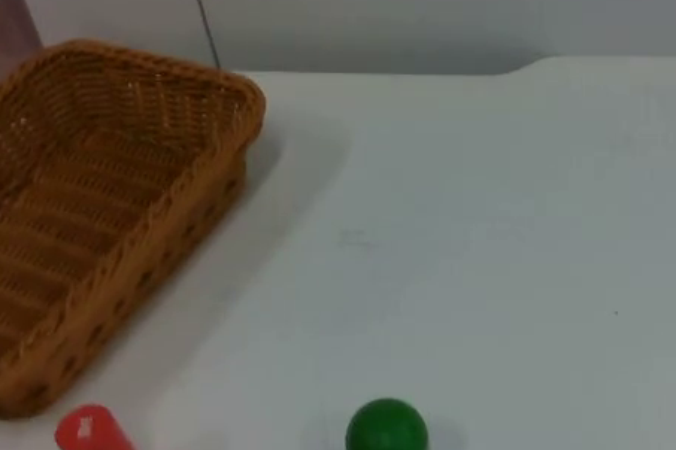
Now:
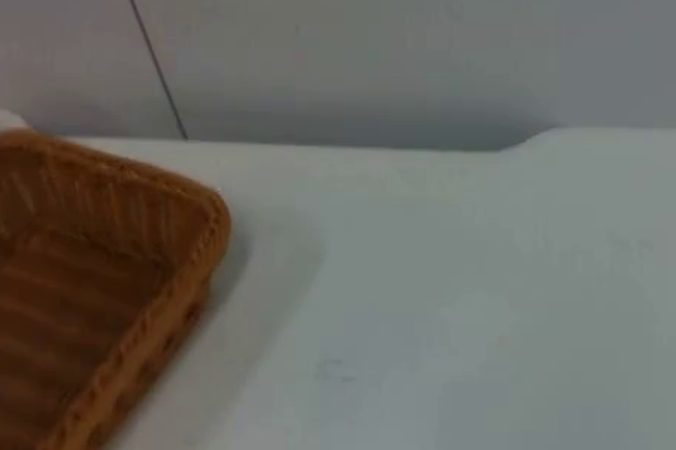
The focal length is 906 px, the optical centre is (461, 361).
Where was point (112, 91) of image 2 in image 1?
[158, 27]
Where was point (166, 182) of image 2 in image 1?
[209, 75]
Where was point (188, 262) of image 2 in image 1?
[229, 133]
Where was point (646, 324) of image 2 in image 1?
[632, 199]
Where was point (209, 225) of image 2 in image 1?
[247, 103]
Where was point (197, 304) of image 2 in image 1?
[234, 180]
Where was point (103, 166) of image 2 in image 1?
[154, 64]
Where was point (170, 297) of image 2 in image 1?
[214, 157]
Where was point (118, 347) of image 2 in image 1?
[169, 192]
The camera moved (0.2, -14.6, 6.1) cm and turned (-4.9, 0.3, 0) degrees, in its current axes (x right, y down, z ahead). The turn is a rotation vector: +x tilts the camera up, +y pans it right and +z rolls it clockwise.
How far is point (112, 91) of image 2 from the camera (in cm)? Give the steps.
Match in image 1: (158, 27)
Lens distortion: small
Without the rotation = (158, 27) rotated by (4.9, -0.3, 0) degrees = (142, -65)
Shift in y = -65 - 91 = -156 px
Pixels from centre = -65 - 361 = -426 px
Depth = (focal length * move down - pixels from centre * move ahead) / shift = (906 * (-14.6) - (-426) * 6.1) / (-156) = (-13227.6 - (-2598.6)) / (-156) = -10629 / (-156) = 68.1 cm
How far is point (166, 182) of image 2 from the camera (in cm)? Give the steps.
Match in image 1: (209, 75)
Lens distortion: small
Without the rotation = (209, 75) rotated by (4.9, -0.3, 0) degrees = (196, -13)
Shift in y = -13 - 182 = -195 px
Pixels from centre = -13 - 361 = -374 px
Depth = (focal length * move down - pixels from centre * move ahead) / shift = (906 * (-14.6) - (-374) * 6.1) / (-195) = (-13227.6 - (-2281.4)) / (-195) = -10946.2 / (-195) = 56.1 cm
